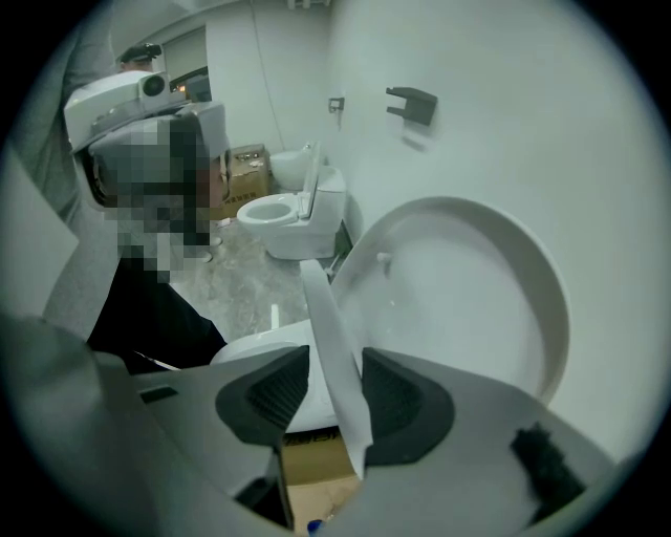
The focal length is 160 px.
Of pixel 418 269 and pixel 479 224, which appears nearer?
pixel 479 224

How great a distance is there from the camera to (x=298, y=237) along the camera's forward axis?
3.562 ft

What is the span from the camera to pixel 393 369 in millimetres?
73

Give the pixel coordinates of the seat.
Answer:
(320,303)

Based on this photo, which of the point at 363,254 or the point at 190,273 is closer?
the point at 363,254

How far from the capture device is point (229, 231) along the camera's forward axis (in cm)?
136.6

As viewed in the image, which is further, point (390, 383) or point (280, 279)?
point (280, 279)

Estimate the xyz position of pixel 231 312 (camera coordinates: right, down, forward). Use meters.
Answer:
(-0.719, 0.293, 0.929)

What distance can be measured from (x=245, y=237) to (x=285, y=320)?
0.900m

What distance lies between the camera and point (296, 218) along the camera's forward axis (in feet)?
3.116

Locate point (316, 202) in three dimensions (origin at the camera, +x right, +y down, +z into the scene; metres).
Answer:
(-0.123, -0.368, 0.844)

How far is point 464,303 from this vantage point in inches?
5.96

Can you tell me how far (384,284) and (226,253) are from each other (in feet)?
4.614

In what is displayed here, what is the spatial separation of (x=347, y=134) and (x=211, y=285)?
61.37 inches

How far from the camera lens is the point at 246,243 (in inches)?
50.90

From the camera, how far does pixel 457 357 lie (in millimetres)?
156

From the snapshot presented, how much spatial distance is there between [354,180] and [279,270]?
858 mm

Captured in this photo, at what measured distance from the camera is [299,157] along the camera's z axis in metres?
1.570

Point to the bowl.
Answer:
(256, 351)
